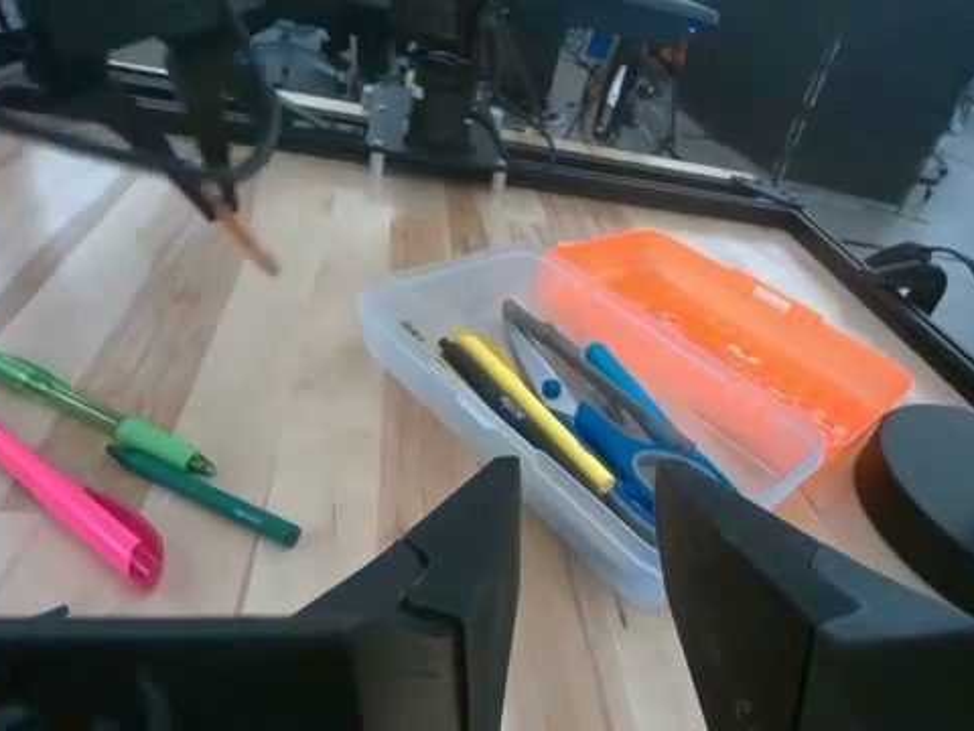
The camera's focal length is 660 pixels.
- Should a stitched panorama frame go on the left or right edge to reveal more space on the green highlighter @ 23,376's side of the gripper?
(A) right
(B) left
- B
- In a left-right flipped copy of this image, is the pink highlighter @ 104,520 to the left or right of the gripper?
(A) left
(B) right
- B
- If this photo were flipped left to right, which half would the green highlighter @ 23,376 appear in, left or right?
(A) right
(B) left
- A
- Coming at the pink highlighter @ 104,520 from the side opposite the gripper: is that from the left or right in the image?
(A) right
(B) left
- B
